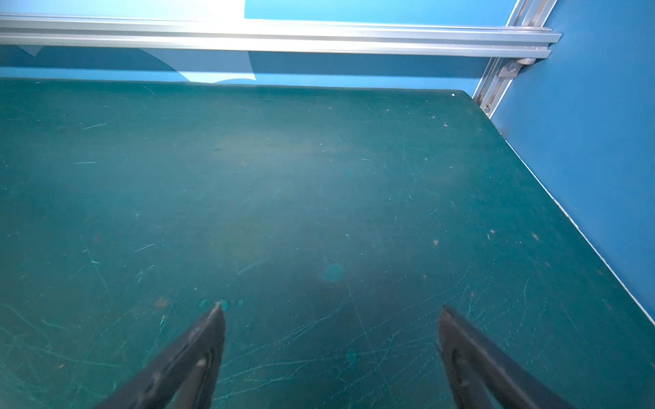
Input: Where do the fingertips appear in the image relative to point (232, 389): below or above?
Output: above
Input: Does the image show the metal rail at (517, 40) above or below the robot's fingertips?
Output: above
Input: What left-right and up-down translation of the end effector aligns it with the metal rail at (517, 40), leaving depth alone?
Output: right 273mm, then up 131mm
